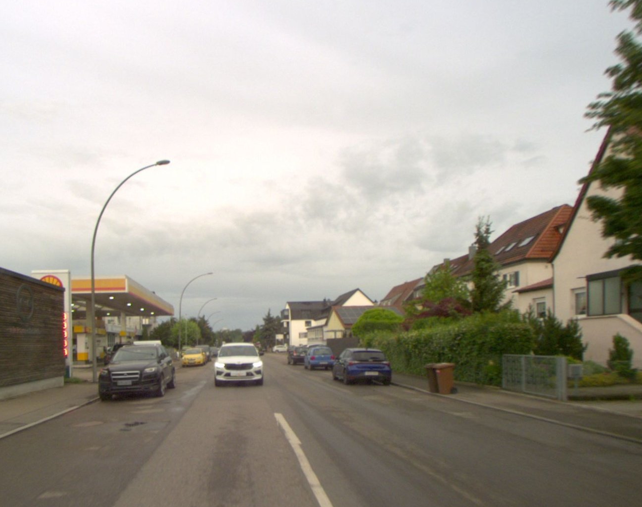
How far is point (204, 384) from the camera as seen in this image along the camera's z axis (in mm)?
18132

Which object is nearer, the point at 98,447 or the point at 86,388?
the point at 98,447

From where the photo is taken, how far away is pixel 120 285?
26.4 m

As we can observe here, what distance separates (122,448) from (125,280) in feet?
71.2

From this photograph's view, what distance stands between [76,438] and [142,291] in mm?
24735

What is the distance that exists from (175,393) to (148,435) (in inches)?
283

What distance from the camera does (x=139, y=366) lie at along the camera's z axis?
42.2ft

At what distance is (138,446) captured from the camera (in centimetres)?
684

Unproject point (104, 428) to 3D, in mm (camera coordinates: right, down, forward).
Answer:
(-4479, 3556, 8442)

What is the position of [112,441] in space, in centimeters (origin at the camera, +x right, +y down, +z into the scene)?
(-373, 332, 730)

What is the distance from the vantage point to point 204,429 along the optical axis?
837cm

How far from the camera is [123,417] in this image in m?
9.92

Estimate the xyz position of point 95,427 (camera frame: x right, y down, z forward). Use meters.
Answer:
(-4.78, 3.62, 8.63)

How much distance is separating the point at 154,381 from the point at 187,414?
305 cm

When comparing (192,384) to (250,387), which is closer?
(250,387)

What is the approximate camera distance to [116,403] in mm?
12418

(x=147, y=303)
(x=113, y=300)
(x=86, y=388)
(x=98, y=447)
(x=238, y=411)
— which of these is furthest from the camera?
(x=147, y=303)

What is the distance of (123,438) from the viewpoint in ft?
25.0

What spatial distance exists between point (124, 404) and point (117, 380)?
0.82 metres

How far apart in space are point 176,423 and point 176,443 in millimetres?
2012

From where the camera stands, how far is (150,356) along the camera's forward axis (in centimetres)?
1491

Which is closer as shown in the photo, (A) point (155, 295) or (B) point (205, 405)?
(B) point (205, 405)

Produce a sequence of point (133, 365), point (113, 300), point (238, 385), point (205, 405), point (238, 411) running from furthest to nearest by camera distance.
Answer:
1. point (113, 300)
2. point (238, 385)
3. point (133, 365)
4. point (205, 405)
5. point (238, 411)
